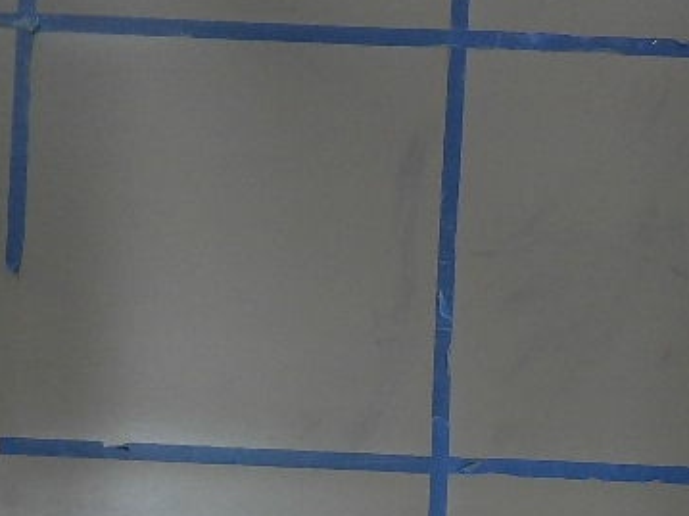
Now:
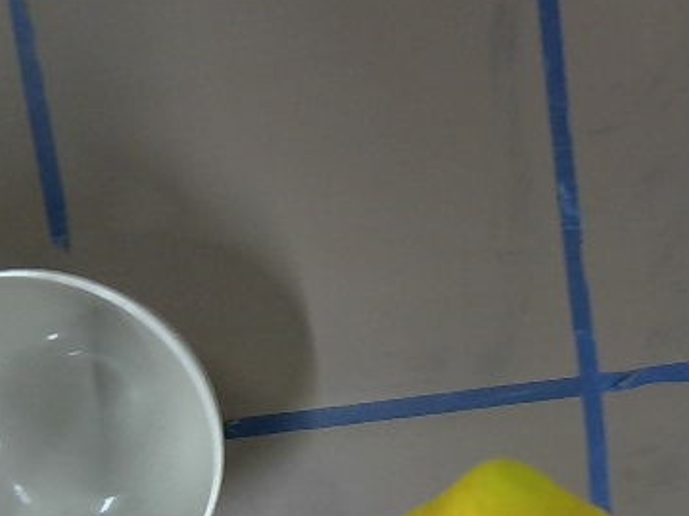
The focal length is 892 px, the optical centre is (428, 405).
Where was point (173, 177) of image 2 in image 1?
[118, 230]
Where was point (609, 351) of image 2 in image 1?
[460, 439]
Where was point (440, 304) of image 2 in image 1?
[322, 373]
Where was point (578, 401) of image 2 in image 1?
[427, 478]
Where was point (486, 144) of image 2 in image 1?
[382, 248]
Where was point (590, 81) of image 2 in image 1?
[475, 212]
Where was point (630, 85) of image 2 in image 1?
[508, 221]
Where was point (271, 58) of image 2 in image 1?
[217, 149]
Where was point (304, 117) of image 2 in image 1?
[235, 201]
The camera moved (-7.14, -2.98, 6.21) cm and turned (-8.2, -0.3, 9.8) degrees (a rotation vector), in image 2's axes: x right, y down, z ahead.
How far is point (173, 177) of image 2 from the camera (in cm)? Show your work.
In image 1: (118, 230)
Lens distortion: small
Corrected for the turn = (118, 230) rotated by (8.2, 0.3, -9.8) degrees = (75, 152)
Parallax in x = 75 - 173 = -98 px
Pixels from centre = 75 - 428 = -353 px
Depth = (focal length * move right - pixels from centre * move ahead) / parallax = (892 * (-7.14) - (-353) * 6.21) / (-98) = (-6368.88 - (-2192.13)) / (-98) = -4176.75 / (-98) = 42.6 cm
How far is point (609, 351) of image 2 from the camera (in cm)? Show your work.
In image 1: (460, 439)
Lens distortion: small
Corrected for the turn = (460, 439) rotated by (8.2, 0.3, -9.8) degrees = (459, 305)
Parallax in x = 459 - 609 = -150 px
Pixels from centre = 459 - 428 = 31 px
Depth = (focal length * move right - pixels from centre * move ahead) / parallax = (892 * (-7.14) - 31 * 6.21) / (-150) = (-6368.88 - 192.51) / (-150) = -6561.39 / (-150) = 43.7 cm
